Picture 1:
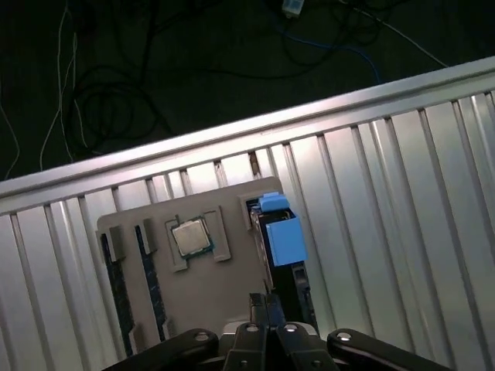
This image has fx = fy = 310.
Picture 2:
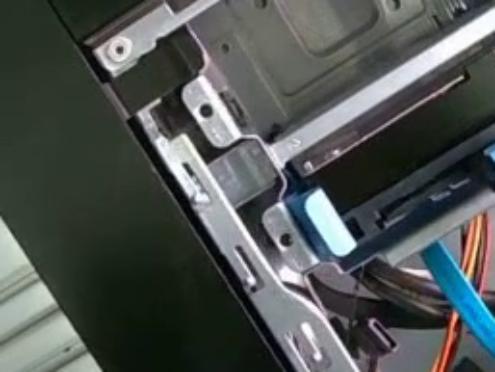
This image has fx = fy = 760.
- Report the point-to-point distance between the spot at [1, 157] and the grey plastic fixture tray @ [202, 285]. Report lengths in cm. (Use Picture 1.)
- It's about 129.3 cm.
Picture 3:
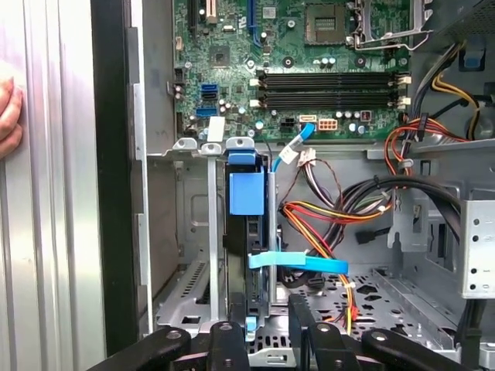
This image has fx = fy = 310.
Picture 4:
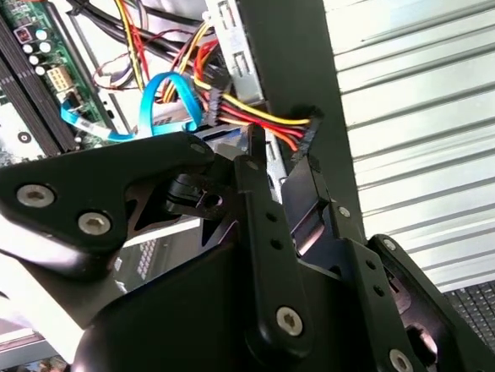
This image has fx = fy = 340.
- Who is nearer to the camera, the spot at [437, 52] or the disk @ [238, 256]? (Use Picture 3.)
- Should be the disk @ [238, 256].
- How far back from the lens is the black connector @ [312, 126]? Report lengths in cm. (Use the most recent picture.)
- Somewhere near 15.0 cm.
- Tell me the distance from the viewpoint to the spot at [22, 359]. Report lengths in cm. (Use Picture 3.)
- Maybe 37.2 cm.
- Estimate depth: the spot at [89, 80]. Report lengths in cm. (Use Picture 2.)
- 16.2 cm or so.
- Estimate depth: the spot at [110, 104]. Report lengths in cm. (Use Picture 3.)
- 17.2 cm or so.
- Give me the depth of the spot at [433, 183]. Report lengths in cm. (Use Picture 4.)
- Close to 39.4 cm.
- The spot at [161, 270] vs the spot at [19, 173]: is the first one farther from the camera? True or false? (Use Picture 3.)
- False
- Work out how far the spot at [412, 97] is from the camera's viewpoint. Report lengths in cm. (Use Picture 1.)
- It's 34.5 cm away.
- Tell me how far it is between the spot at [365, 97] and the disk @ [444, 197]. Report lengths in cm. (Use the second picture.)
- Around 3.2 cm, point to point.
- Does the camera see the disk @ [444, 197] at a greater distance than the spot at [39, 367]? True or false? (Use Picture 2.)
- False
